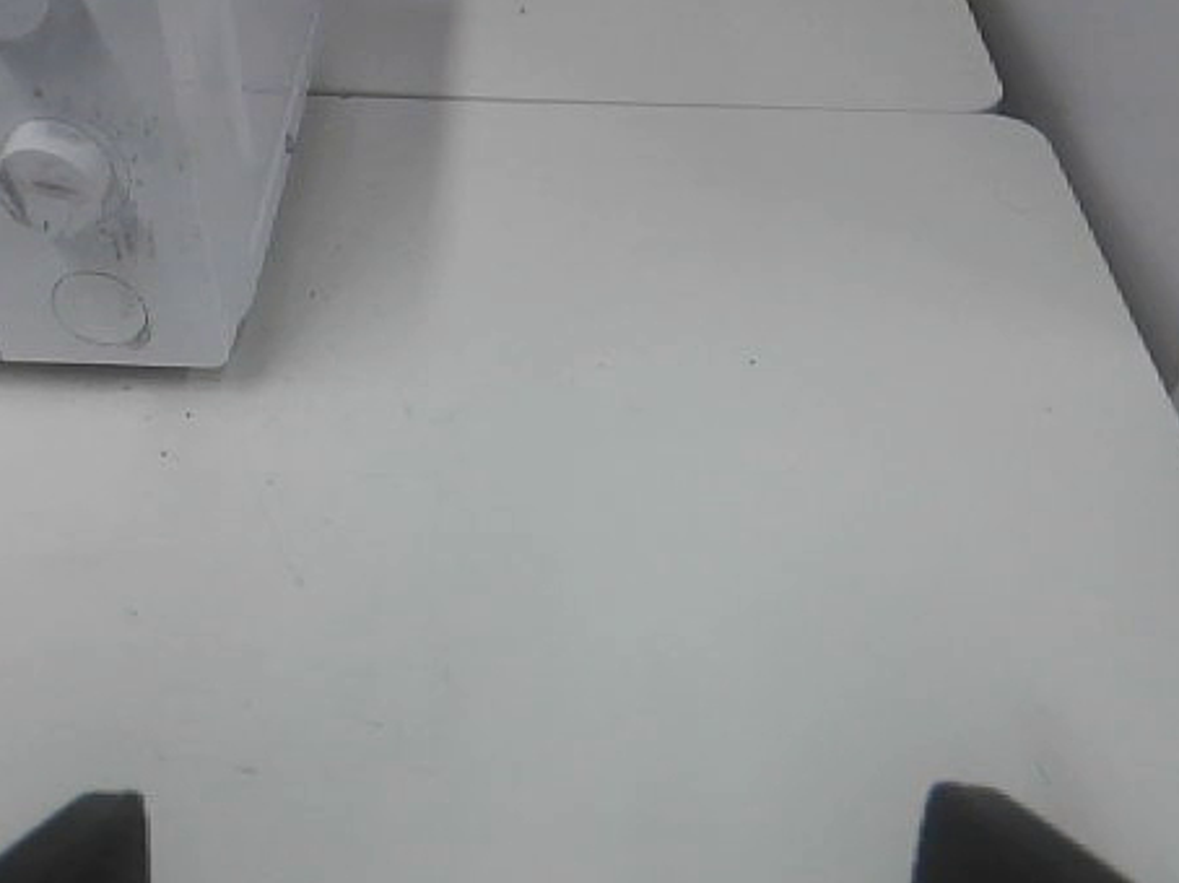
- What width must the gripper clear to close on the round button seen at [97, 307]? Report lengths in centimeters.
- Around 3.6 centimetres.
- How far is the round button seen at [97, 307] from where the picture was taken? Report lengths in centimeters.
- Around 51.0 centimetres.
